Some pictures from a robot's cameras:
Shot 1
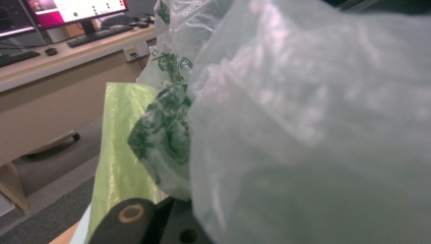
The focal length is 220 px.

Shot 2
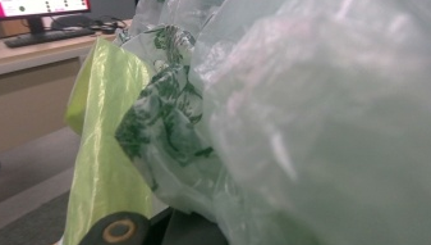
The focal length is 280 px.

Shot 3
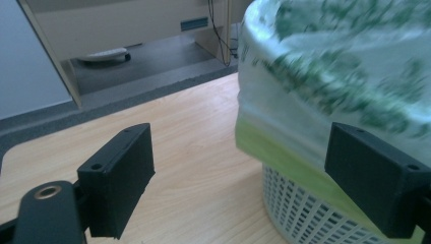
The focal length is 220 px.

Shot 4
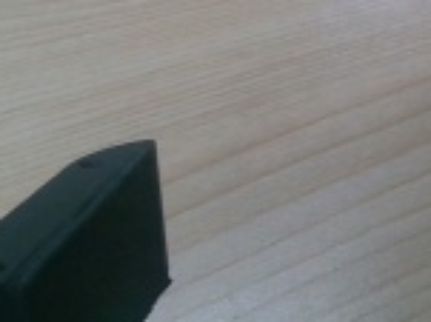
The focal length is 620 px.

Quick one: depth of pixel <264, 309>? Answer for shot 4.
about 0.17 m
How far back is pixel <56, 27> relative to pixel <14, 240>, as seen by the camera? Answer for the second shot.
about 0.53 m
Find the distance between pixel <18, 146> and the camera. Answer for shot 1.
about 1.18 m
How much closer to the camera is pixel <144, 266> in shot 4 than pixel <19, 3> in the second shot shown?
1.35 m
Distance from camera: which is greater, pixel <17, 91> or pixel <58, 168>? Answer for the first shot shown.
pixel <58, 168>
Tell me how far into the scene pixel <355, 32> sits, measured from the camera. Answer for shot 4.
about 0.21 m
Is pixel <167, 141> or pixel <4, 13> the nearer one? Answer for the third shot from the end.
pixel <167, 141>
